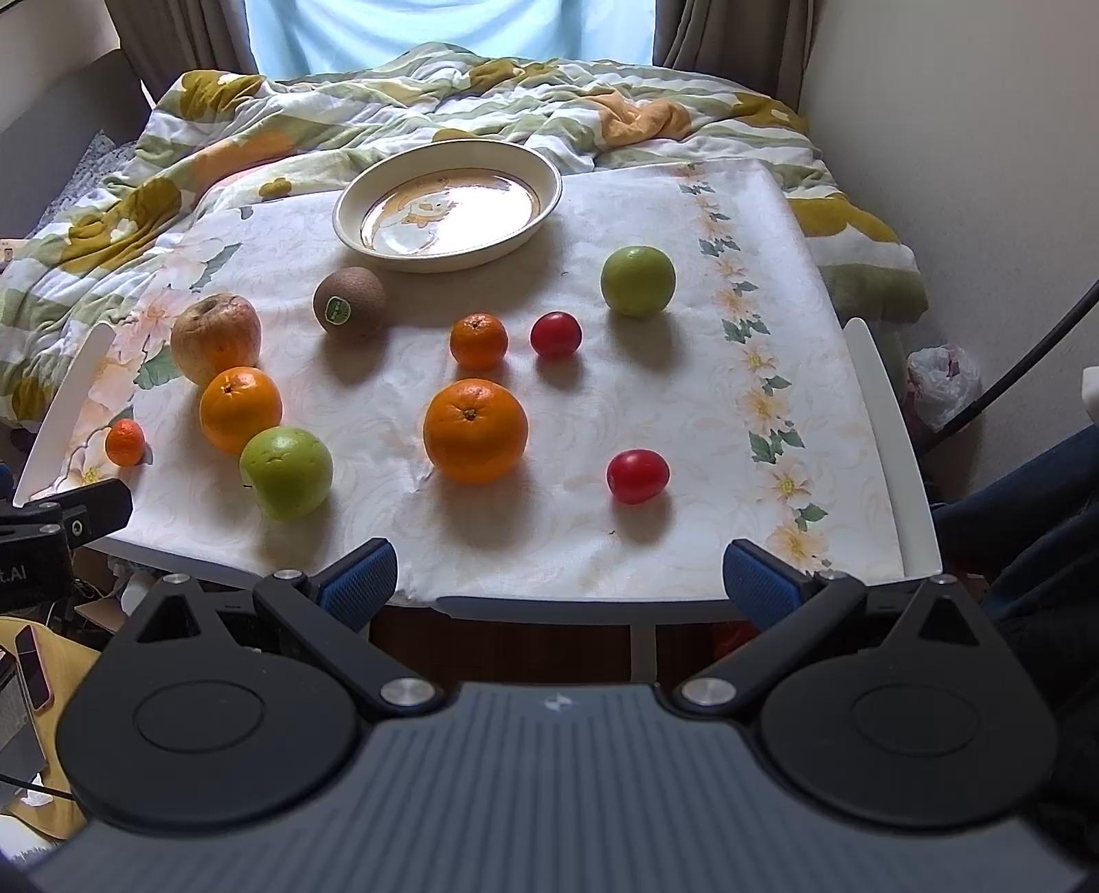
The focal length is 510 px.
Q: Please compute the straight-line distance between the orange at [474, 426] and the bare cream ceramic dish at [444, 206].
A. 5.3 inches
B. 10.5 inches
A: B. 10.5 inches
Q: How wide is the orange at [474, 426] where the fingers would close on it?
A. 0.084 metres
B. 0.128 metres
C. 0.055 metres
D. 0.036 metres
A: C. 0.055 metres
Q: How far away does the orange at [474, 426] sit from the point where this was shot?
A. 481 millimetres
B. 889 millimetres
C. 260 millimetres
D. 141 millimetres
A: C. 260 millimetres
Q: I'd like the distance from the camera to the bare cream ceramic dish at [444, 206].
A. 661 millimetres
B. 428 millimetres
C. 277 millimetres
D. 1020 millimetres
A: B. 428 millimetres
